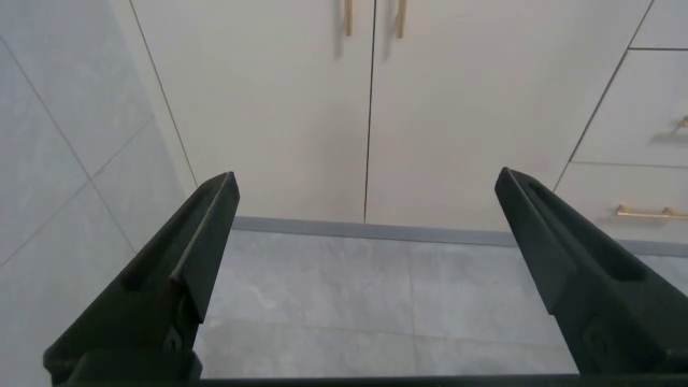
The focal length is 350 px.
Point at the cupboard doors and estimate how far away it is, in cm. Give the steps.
Pixel: (269, 97)
Edges: (171, 111), (368, 111)
Span in the image = 368 − 171 = 197 px
Actual span ≈ 39.7 cm
Depth = focal length × actual span ÷ span in the image = 350 × 39.7 ÷ 197 = 70.5 cm
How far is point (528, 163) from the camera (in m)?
0.726
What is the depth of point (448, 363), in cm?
75.1
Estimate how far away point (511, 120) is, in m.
0.663
